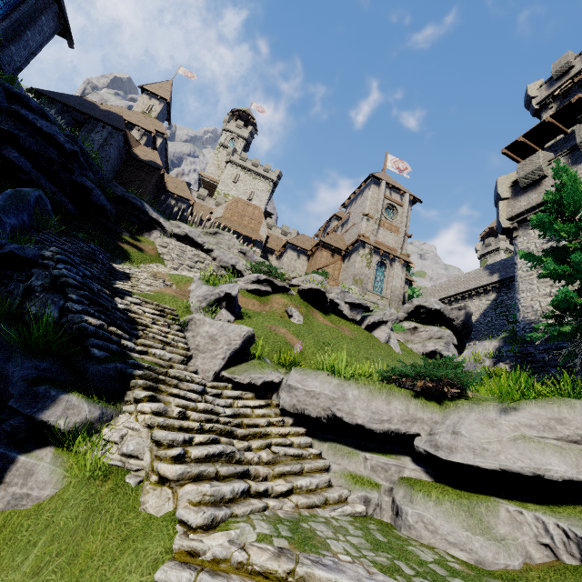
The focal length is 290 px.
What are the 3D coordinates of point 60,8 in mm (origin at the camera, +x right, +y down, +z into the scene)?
(-14123, -17299, 17828)

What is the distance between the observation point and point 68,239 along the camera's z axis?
11.3m

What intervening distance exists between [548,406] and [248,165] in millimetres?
61834

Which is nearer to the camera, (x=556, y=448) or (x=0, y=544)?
(x=0, y=544)

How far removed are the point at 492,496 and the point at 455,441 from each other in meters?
1.09

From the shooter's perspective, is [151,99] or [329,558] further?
[151,99]

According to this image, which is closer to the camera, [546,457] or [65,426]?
[65,426]

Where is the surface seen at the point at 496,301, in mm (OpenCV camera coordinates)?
(22660, 1156, 32156)

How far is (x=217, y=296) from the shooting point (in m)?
11.4

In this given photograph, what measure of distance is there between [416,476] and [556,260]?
1026 centimetres

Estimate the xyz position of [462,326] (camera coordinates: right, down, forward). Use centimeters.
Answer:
(1474, 309, 2503)

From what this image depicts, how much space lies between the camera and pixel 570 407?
5.55 meters

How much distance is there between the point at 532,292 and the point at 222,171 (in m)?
57.8

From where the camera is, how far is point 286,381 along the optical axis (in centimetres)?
760

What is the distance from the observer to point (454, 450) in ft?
18.1

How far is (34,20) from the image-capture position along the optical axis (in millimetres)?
16812

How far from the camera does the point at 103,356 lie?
562 centimetres

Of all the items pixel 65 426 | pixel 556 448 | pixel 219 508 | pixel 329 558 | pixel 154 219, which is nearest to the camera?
pixel 329 558

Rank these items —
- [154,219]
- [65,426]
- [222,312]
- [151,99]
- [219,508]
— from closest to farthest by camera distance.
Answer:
[219,508] → [65,426] → [222,312] → [154,219] → [151,99]

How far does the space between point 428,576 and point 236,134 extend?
237 feet

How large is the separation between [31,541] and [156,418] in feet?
5.90

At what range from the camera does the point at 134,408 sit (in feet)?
16.9

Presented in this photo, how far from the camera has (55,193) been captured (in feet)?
50.8
